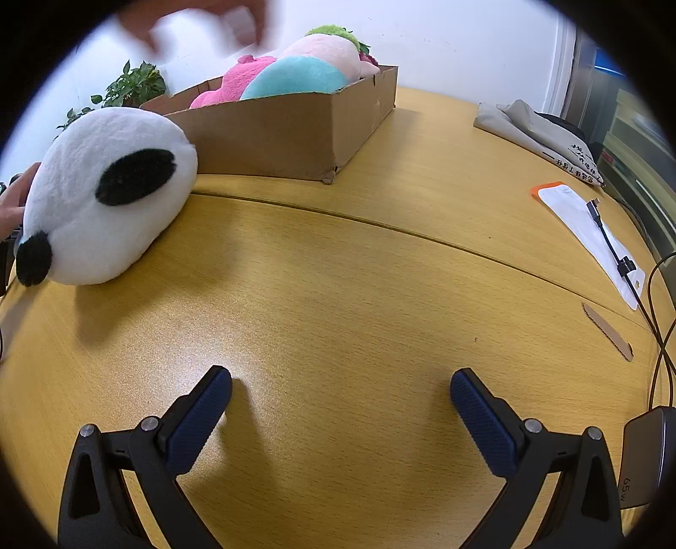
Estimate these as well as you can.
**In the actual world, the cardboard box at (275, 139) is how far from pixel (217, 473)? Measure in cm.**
Around 23.1 cm, point to point.

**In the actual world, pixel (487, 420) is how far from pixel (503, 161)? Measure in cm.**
Around 35.4 cm, point to point.

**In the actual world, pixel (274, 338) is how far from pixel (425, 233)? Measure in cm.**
Around 12.5 cm, point to point.

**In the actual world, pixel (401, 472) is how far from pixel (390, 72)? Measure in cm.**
Around 42.8 cm, point to point.

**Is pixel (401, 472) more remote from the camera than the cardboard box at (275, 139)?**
No

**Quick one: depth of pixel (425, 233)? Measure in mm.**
It's 176 mm away.

